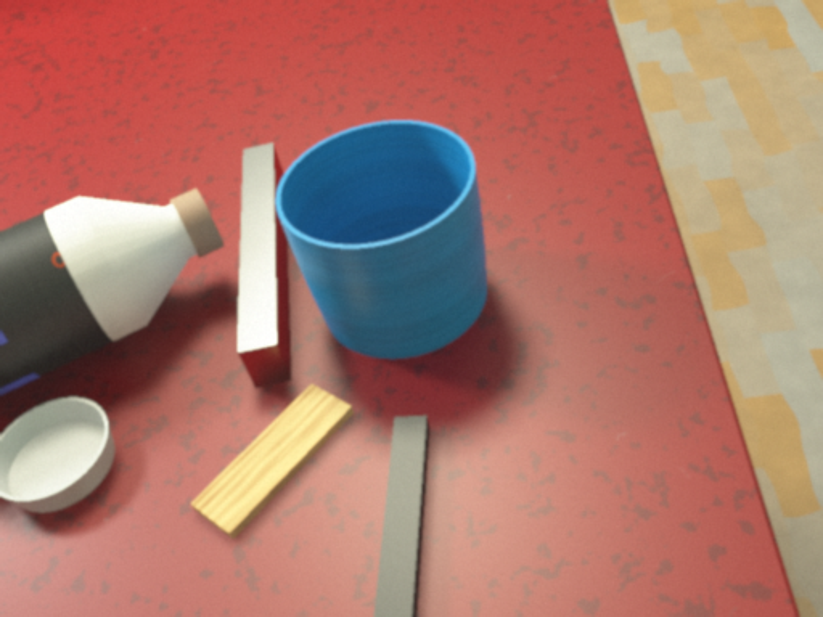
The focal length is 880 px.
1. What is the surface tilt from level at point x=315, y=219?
88 degrees
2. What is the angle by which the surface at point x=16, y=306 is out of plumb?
35 degrees
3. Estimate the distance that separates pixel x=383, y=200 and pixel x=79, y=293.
5.5 inches
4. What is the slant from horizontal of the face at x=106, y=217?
34 degrees
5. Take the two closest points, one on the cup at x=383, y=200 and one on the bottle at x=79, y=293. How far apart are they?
1.7 inches
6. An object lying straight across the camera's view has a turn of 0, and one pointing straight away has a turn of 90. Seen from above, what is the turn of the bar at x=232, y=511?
51 degrees
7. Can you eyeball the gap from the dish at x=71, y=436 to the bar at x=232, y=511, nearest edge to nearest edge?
1.8 inches
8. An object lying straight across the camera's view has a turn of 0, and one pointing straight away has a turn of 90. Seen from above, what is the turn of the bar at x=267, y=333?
83 degrees
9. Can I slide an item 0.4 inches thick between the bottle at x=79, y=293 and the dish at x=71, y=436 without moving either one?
Yes
